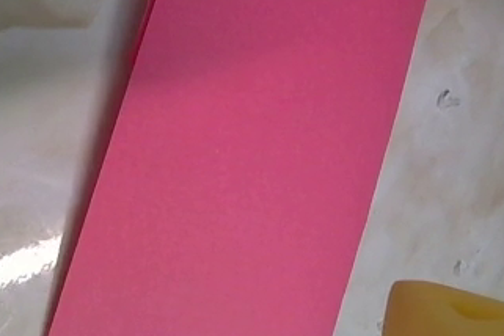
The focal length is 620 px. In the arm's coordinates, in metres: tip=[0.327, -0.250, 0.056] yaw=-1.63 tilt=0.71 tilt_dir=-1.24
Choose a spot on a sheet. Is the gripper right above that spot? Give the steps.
Sheet: at (281, 93)
Where the gripper would land: (47, 217)
Error right in the image: about 0.065 m
Error up in the image: about 0.018 m
Image right, in the arm's axes = (cos(yaw), sin(yaw)) = (cos(-1.63), sin(-1.63)) = (-0.059, -0.998)
Image up, in the arm's axes = (-sin(yaw), cos(yaw)) = (0.998, -0.059)
Move = error right * image right + error up * image up = 0.065 * (-0.059, -0.998) + 0.018 * (0.998, -0.059) = (0.014, -0.066) m
New position = tip + move = (0.327, -0.250) + (0.014, -0.066) = (0.341, -0.316) m
Distance to move = sqrt(0.014^2 + (-0.066)^2) = 0.067 m
Lined up (within 0.02 m)? 0.067 >= 0.02, so no
